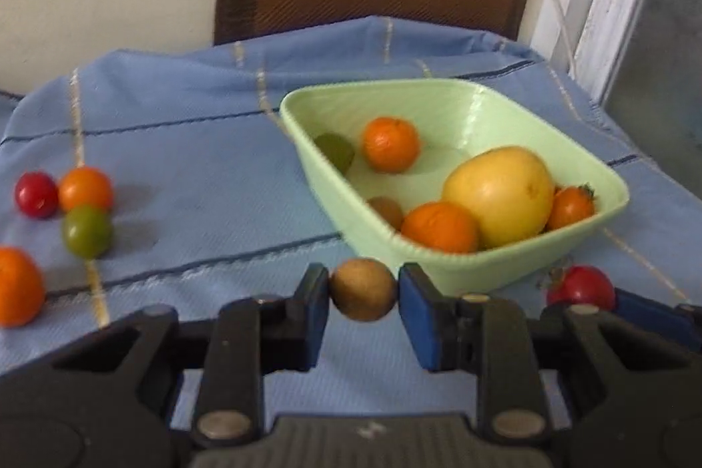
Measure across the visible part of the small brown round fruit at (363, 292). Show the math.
True size ≈ 1.9 cm
Edges: (363, 258), (363, 322)
Size in pixels = 322 − 258 = 64 px
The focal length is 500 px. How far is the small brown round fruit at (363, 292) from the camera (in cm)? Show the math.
Depth = focal length × true size ÷ size in pixels = 500 × 1.9 ÷ 64 = 14.8 cm
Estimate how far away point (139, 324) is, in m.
0.086
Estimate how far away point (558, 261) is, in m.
0.282
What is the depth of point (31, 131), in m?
0.300
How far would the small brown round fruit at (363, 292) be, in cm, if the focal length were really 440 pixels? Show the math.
Depth = focal length × true size ÷ size in pixels = 440 × 1.9 ÷ 64 = 13.1 cm
